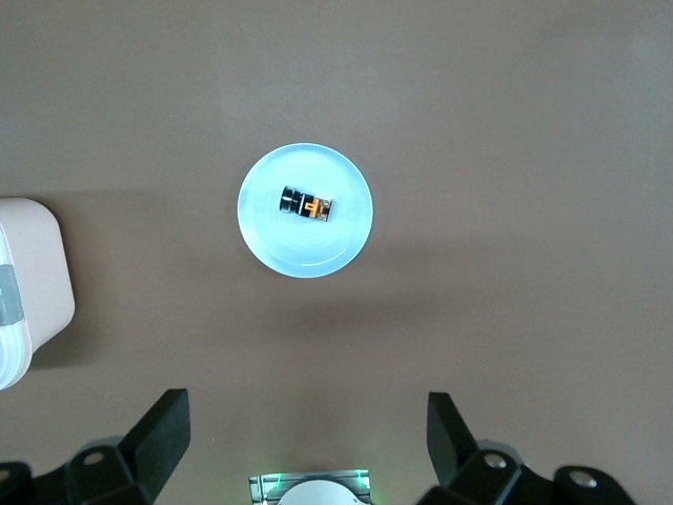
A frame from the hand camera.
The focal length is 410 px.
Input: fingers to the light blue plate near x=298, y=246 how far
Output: Estimated at 42.7 centimeters.
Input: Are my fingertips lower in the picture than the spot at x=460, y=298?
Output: Yes.
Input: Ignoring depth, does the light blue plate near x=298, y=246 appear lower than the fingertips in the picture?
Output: No.
